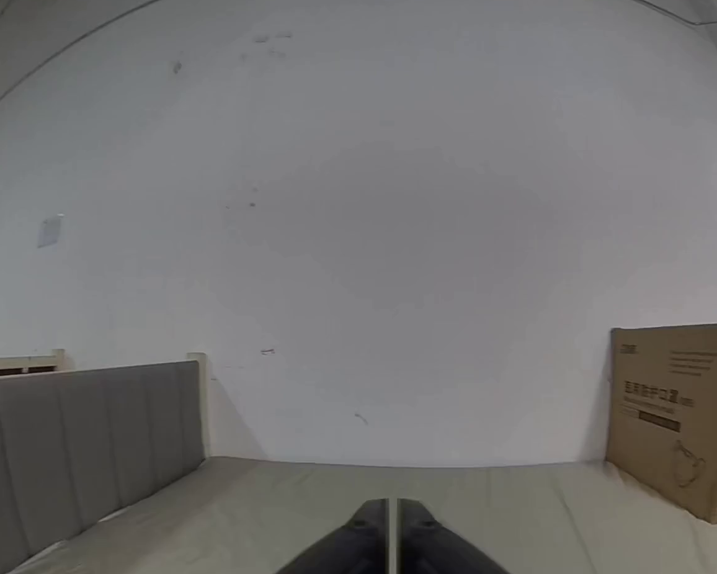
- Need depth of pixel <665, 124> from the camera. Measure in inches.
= 45.9
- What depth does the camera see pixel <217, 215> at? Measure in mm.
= 1306
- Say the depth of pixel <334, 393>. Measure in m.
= 1.148
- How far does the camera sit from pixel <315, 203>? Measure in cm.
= 126.4
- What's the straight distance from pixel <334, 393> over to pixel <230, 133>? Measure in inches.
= 44.6
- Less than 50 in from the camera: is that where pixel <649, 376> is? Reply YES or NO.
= YES
